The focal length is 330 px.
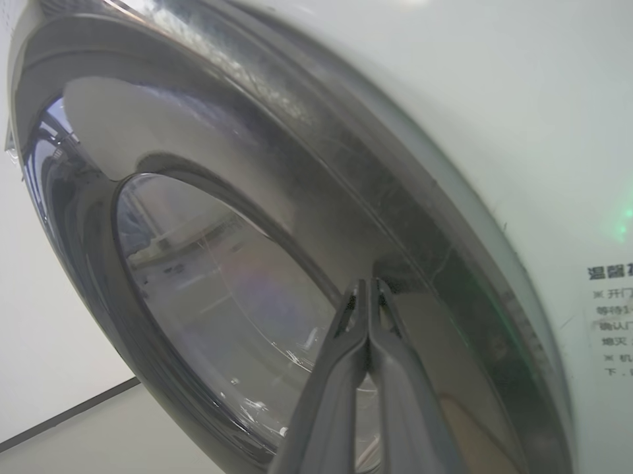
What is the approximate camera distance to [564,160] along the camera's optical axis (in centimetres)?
7.5

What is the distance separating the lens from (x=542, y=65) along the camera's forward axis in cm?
7.0

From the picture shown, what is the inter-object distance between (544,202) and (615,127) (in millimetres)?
24

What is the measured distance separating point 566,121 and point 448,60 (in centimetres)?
3.5

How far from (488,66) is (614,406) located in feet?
0.361

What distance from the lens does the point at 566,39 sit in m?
0.066

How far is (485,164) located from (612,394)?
0.082 meters

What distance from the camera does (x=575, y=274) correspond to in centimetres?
8.3

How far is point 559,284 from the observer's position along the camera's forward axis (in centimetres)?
8.6

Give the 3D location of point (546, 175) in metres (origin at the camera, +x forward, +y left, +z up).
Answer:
(0.079, -0.062, 0.017)

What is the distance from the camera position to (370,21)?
93 millimetres

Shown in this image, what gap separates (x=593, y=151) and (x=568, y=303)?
0.044m

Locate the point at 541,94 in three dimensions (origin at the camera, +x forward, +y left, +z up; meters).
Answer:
(0.073, -0.056, 0.036)

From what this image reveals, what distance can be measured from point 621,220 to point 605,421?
68 mm

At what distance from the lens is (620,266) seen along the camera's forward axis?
0.076 metres

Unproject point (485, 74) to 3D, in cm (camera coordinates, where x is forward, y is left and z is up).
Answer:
(7.9, -4.4, 4.3)

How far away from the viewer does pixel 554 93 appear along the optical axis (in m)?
0.071

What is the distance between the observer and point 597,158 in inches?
2.78
